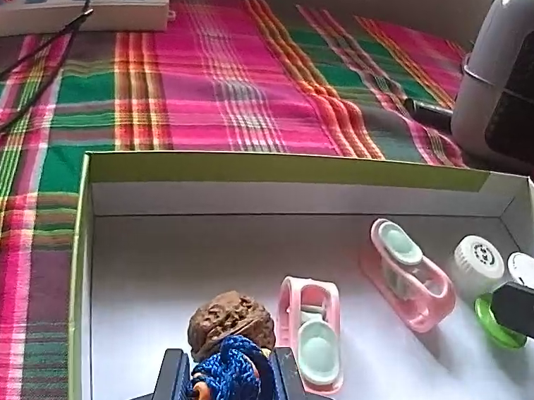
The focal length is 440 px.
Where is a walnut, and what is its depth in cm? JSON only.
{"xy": [228, 322], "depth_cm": 13.4}
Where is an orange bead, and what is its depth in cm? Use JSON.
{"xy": [202, 395], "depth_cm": 11.6}
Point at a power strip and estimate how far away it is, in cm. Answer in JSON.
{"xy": [44, 8], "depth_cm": 28.6}
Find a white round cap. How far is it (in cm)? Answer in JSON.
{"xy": [478, 259], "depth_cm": 18.0}
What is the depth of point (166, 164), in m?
0.168
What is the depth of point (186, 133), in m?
0.231
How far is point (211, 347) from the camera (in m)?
0.130
